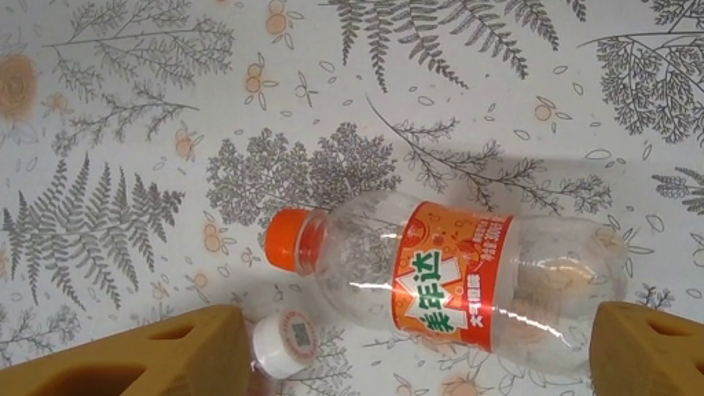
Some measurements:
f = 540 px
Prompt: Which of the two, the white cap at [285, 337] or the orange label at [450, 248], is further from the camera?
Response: The white cap

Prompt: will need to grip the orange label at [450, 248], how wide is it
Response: Approximately 4.0 cm

